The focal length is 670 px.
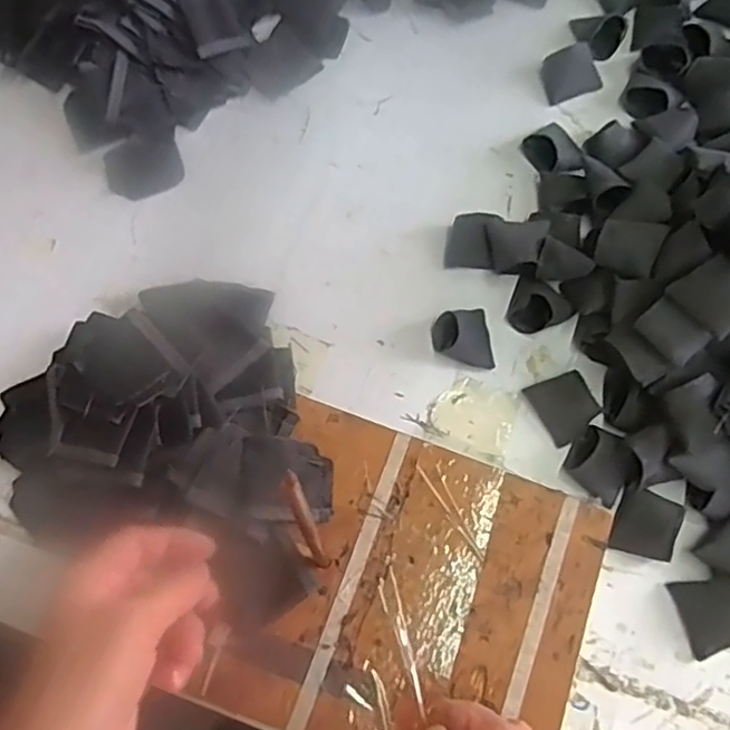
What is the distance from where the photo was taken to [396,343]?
452mm

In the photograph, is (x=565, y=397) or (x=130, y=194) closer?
(x=565, y=397)

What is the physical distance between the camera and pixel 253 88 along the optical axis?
0.515m

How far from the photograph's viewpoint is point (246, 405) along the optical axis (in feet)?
1.335

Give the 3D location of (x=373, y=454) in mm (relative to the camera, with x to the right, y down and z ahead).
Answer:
(5, 55, 413)

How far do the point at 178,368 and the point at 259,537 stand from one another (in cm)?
10.9

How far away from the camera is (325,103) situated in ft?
1.697

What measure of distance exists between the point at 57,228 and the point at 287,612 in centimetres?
30.7

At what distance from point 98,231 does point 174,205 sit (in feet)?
0.183

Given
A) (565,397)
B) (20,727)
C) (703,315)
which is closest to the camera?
(20,727)

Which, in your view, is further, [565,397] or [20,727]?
[565,397]

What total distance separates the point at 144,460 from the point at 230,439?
0.049 m

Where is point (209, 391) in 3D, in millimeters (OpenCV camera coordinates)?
(-93, 16, 401)

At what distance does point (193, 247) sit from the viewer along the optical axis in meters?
0.477

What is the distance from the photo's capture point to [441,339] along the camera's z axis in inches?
17.44

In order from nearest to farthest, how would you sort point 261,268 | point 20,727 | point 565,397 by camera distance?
point 20,727 < point 565,397 < point 261,268

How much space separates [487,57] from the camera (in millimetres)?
532

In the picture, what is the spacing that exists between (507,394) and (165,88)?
1.075ft

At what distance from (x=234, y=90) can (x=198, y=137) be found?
0.048 metres

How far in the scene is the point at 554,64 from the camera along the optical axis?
514mm

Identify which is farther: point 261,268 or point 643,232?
point 261,268

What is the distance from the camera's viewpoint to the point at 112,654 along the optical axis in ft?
0.862

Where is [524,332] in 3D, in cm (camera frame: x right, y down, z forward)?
(10.8, -2.2, 45.4)
